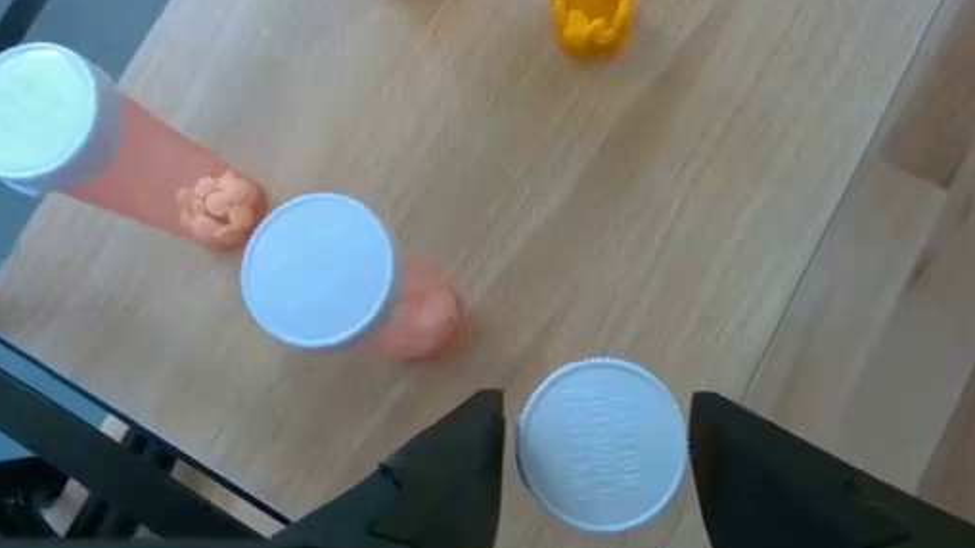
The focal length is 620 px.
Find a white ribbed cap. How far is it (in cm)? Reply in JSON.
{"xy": [43, 98], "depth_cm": 11.0}
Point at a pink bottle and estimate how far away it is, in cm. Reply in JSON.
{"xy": [56, 133], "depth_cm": 10.9}
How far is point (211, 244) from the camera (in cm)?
16.3
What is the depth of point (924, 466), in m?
0.282
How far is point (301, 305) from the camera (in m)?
0.100
